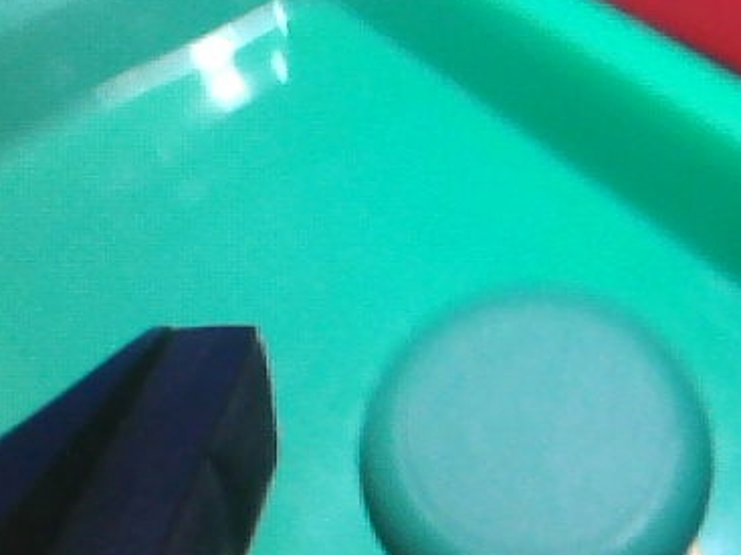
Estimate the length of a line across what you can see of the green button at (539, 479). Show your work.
Real size ~ 3.9 cm
Edge pixels: (360, 479), (711, 479)
Size in pixels = 711 - 360 = 351 px
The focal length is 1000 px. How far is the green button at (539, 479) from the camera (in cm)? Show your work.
Depth = focal length * real size / size in pixels = 1000 * 3.9 / 351 = 11.1 cm
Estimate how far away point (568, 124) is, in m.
0.239
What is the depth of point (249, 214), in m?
0.242
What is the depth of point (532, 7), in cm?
24.3
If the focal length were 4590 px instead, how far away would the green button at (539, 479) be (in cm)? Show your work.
Depth = focal length * real size / size in pixels = 4590 * 3.9 / 351 = 51.0 cm
